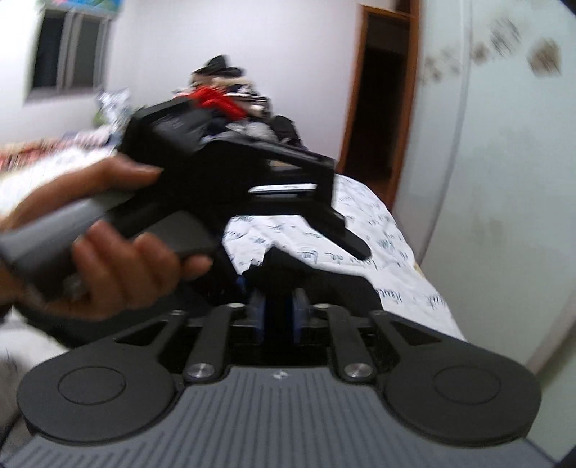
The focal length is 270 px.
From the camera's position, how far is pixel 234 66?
2.467 m

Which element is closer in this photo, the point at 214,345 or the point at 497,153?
the point at 214,345

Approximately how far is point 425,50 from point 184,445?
180.3 centimetres

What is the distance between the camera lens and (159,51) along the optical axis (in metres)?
2.390

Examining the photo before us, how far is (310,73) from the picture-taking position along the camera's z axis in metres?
2.455

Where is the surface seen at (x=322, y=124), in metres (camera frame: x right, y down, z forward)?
(0.427, -1.129, 2.666)

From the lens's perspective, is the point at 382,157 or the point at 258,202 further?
the point at 382,157

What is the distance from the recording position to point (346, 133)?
2684 millimetres

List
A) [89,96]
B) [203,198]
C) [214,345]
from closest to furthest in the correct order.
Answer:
[214,345]
[203,198]
[89,96]

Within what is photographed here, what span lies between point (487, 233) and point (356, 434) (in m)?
0.764

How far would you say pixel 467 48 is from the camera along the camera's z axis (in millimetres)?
649

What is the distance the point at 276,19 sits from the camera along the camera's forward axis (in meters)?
2.218

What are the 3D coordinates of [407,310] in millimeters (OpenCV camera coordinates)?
(138, 87, 263)

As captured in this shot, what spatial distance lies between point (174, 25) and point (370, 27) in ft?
7.398

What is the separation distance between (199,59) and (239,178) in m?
3.101

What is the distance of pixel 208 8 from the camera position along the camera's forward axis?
217.1cm

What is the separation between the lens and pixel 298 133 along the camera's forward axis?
2722mm
